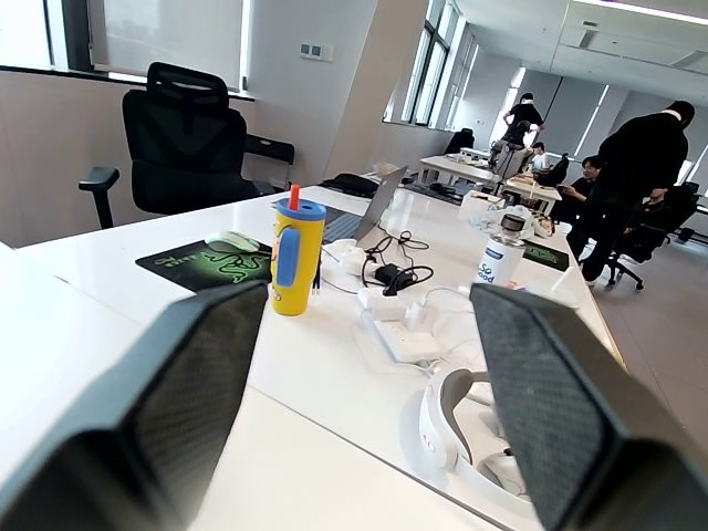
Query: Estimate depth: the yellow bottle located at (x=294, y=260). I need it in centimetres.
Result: 56.2 cm
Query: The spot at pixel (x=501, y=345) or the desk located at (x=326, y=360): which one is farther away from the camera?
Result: the desk located at (x=326, y=360)
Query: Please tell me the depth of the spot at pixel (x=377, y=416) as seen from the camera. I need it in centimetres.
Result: 47.3 cm
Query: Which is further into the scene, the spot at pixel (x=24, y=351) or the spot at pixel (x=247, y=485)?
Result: the spot at pixel (x=24, y=351)
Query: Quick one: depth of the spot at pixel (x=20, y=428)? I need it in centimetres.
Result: 34.9 cm
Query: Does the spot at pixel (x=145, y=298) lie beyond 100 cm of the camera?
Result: no
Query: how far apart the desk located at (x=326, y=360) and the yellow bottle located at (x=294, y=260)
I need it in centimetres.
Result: 17.4 cm
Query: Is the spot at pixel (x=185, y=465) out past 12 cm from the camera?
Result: no
